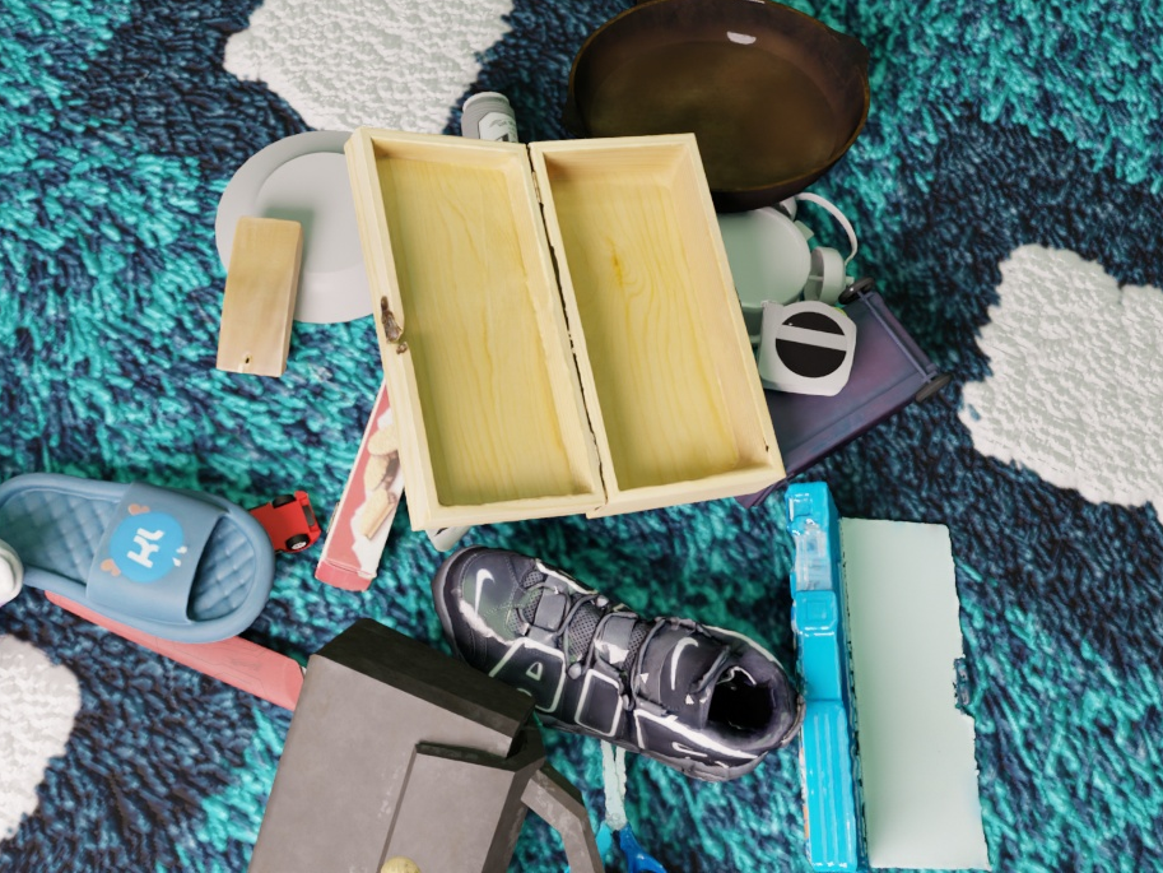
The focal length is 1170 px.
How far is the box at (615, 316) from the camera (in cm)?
74.2
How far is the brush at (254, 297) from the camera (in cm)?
86.7
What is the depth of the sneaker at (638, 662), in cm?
72.3
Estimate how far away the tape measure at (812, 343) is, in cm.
79.6
